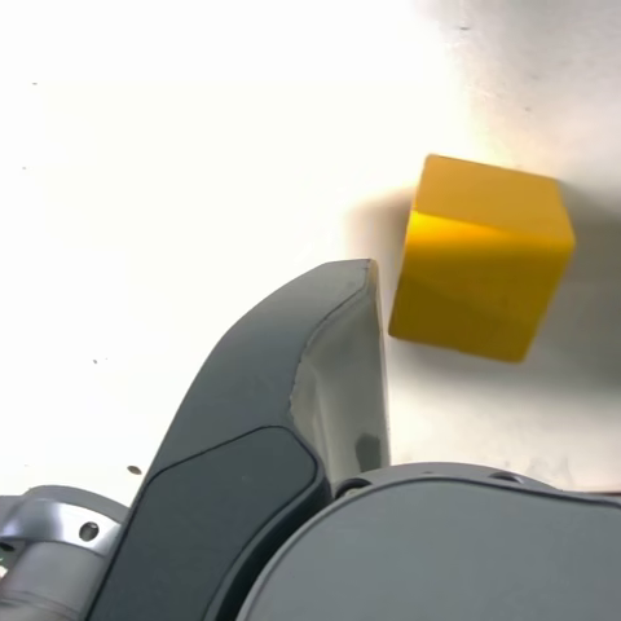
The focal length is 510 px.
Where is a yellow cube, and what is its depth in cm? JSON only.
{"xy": [489, 238], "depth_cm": 12.2}
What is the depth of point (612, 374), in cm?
19.1
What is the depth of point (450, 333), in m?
0.141
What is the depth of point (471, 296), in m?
0.133
